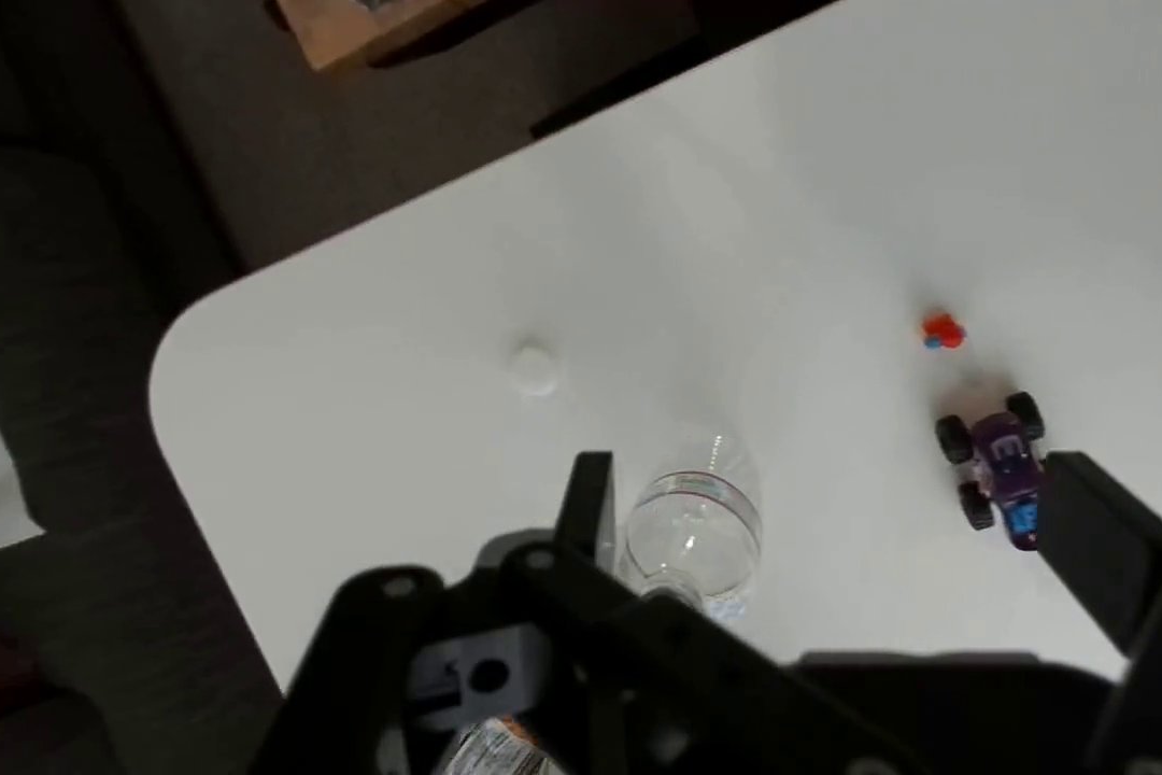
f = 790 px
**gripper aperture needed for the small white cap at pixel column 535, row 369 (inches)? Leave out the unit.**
1.2

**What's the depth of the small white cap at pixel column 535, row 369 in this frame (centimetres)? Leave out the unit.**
47.3

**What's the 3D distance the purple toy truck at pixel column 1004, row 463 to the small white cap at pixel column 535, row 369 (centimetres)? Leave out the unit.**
26.8

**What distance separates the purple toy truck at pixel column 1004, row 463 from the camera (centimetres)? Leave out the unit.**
41.0

